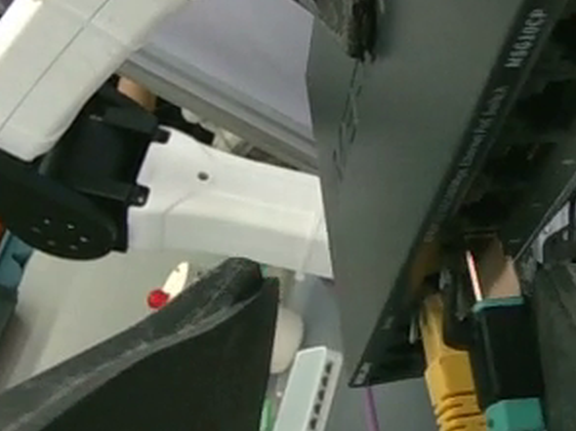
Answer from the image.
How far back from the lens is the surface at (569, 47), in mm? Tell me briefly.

From the lens, the surface at (569, 47) is about 101 millimeters away.

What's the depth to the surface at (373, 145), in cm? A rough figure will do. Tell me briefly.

In camera coordinates, the surface at (373, 145) has a depth of 17 centimeters.

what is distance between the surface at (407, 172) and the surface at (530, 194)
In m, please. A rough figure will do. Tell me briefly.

Taking depth into account, the surface at (407, 172) and the surface at (530, 194) are 0.02 meters apart.

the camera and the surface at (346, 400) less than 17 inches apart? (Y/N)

N

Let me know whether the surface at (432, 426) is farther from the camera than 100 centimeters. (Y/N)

N

